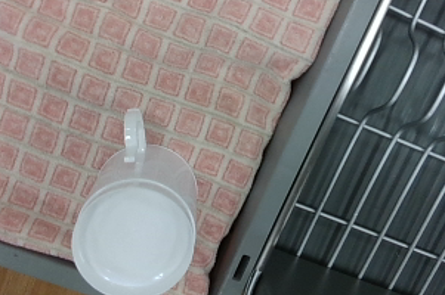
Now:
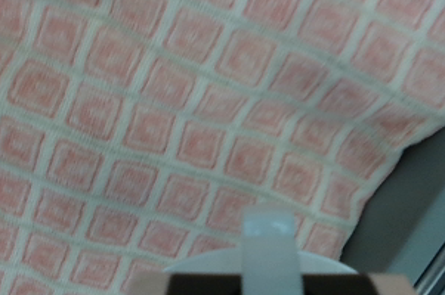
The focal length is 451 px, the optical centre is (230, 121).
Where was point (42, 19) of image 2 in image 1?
[75, 9]
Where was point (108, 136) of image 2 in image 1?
[113, 72]
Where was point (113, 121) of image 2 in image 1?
[115, 66]
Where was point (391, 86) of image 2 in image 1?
[273, 41]
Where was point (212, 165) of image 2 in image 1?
[176, 94]
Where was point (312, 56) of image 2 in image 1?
[227, 25]
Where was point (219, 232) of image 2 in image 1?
[181, 138]
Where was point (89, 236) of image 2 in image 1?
[102, 140]
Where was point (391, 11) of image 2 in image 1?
out of view
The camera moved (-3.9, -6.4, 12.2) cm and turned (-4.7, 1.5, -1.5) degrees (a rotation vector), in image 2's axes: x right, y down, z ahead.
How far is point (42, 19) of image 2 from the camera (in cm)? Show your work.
Match in image 1: (75, 9)
Lens distortion: small
With the camera's turn undone = (75, 9) rotated by (4.7, -1.5, 1.5) degrees = (61, -37)
Parallax in y = -37 − 19 = -56 px
Pixels from centre = -37 − 121 = -158 px
Depth = (focal length × move down − pixels from centre × move ahead) ÷ parallax = (451 × (-6.4) − (-158) × 12.2) ÷ (-56) = (-2886.4 − (-1927.6)) ÷ (-56) = -958.8 ÷ (-56) = 17.1 cm
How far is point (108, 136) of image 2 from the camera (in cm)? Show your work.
Match in image 1: (113, 72)
Lens distortion: small
With the camera's turn undone = (113, 72) rotated by (4.7, -1.5, 1.5) degrees = (101, 30)
Parallax in y = 30 − 136 = -106 px
Pixels from centre = 30 − 121 = -91 px
Depth = (focal length × move down − pixels from centre × move ahead) ÷ parallax = (451 × (-6.4) − (-91) × 12.2) ÷ (-106) = (-2886.4 − (-1110.2)) ÷ (-106) = -1776.2 ÷ (-106) = 16.8 cm
